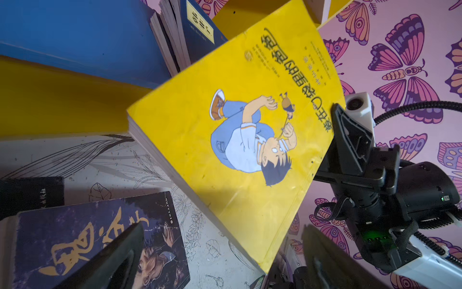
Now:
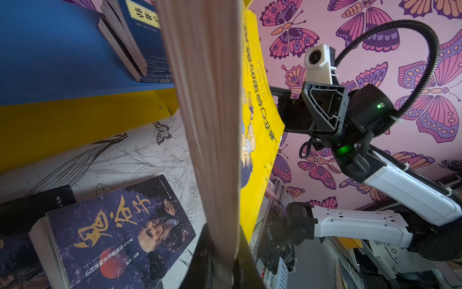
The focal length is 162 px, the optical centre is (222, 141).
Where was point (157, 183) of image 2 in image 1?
[161, 201]
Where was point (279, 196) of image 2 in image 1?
[283, 248]
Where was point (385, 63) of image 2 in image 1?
[425, 135]
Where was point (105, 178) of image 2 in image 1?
[105, 179]
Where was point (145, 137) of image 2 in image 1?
hidden
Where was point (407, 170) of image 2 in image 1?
moved
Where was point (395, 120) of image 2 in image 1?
moved
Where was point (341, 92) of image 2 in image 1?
moved
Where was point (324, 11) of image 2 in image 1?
[364, 69]
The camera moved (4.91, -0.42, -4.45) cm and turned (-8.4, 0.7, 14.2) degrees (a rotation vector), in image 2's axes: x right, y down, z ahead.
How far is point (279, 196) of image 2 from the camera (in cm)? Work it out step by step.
Same point in image 1: (283, 248)
Lens distortion: small, but non-square pixels can throw off triangulation
Depth by eye ≈ 70.3 cm
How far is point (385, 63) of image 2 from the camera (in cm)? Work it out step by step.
Same point in image 1: (425, 135)
Lens distortion: small, but non-square pixels can throw off triangulation
Depth by eye ≈ 52.7 cm
